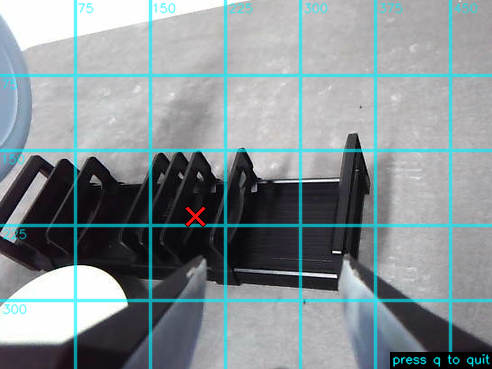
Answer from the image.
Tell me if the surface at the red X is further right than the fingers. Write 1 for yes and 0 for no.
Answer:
0
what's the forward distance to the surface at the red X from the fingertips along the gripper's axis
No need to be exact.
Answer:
260 mm.
